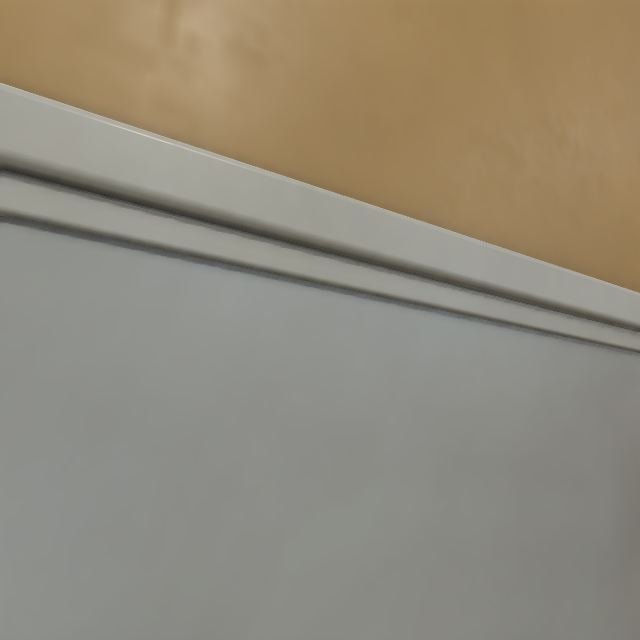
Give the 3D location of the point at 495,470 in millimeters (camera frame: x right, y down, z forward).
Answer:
(156, 133, 420)

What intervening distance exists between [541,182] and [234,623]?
0.507m

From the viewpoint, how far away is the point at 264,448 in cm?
31.5

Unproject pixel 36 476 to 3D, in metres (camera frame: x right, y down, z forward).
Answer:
(-0.149, 0.082, 0.250)

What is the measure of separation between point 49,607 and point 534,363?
42.9 cm

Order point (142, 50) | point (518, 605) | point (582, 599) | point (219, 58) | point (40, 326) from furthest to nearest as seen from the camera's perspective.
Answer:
point (582, 599) → point (518, 605) → point (219, 58) → point (142, 50) → point (40, 326)

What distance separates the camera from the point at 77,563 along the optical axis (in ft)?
0.833

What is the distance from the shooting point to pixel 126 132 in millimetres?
282

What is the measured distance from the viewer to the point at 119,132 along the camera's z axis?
0.917 ft

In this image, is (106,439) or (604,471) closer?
(106,439)

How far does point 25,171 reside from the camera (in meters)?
0.259

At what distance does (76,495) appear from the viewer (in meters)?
0.258

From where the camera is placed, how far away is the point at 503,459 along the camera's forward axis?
1.402 ft

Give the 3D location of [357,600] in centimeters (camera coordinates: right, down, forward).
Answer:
(2.6, 19.8, 33.5)

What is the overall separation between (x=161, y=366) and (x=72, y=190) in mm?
114

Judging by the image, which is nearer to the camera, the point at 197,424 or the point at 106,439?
the point at 106,439

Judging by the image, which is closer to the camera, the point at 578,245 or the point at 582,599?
the point at 582,599

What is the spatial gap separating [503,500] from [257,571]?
0.235m

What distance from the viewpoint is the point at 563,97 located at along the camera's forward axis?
57.0 centimetres

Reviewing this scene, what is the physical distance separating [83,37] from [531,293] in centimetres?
41.4

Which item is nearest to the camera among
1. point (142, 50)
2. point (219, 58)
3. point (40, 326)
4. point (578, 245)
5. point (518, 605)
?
point (40, 326)

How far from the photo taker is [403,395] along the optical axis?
14.96 inches

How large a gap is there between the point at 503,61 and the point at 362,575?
527mm
